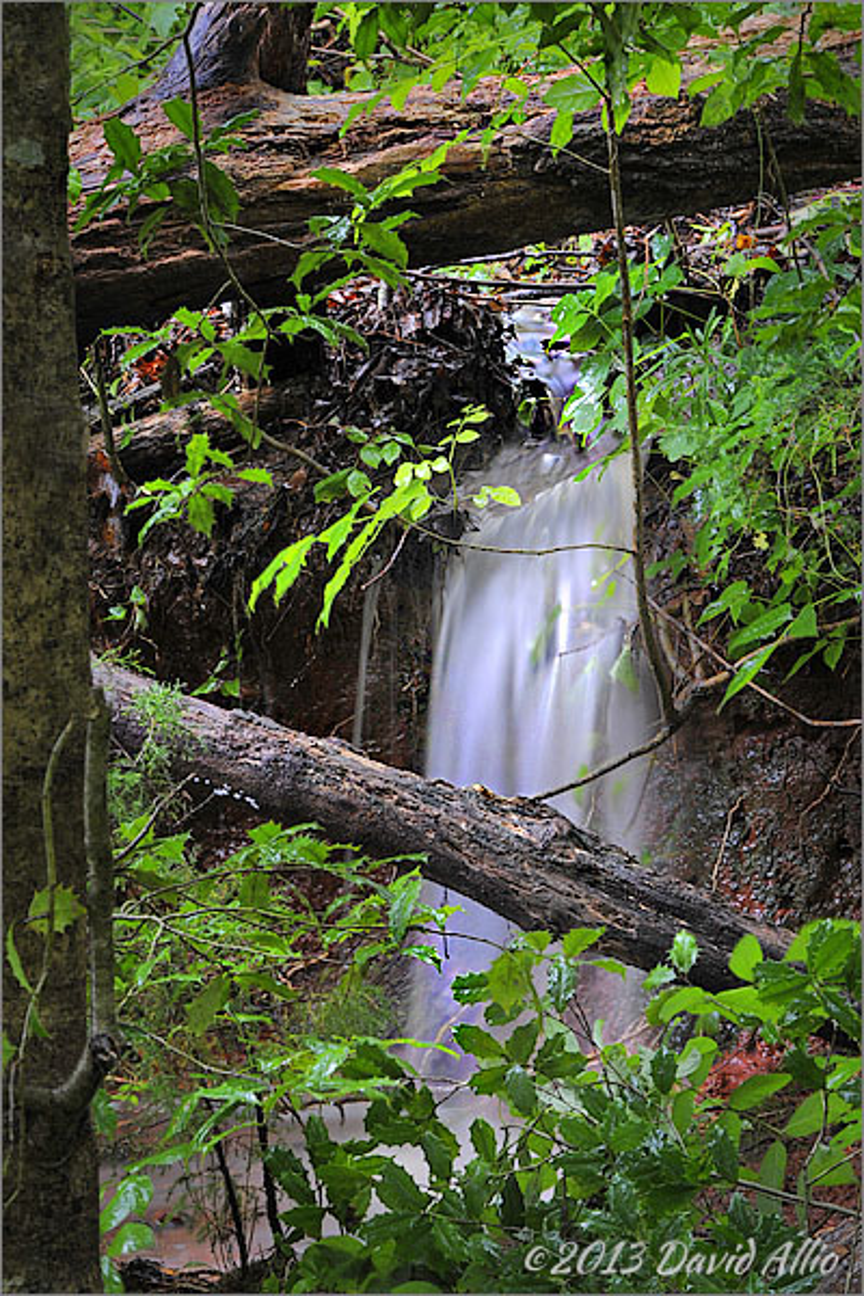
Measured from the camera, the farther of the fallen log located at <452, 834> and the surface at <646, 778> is the surface at <646, 778>.
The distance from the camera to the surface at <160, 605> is 5.2 m.
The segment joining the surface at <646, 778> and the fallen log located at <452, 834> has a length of 1.1 m.
